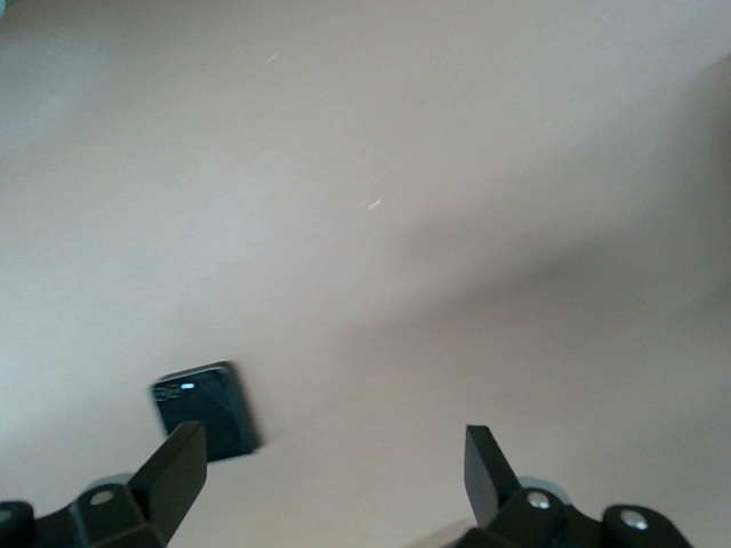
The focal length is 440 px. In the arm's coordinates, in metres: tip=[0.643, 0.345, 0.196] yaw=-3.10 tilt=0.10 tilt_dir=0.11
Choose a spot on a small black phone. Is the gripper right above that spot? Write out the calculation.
Small black phone: at (207, 394)
Where the gripper would land: (376, 318)
Offset right in the picture ≈ -0.143 m
Offset up in the picture ≈ -0.064 m
Picture right, in the arm's axes = (cos(yaw), sin(yaw)) = (cos(-3.10), sin(-3.10)) = (-0.999, -0.042)
Picture up, in the arm's axes = (-sin(yaw), cos(yaw)) = (0.042, -0.999)
Move = offset right × picture right + offset up × picture up = -0.143 × (-0.999, -0.042) + (-0.064) × (0.042, -0.999) = (0.140, 0.070) m
New position = tip + move = (0.643, 0.345) + (0.140, 0.070) = (0.783, 0.415) m
Length of the move = √(0.140² + 0.070²) = 0.157 m
Lined up (within 0.02 m)? 0.157 ≥ 0.02, so no
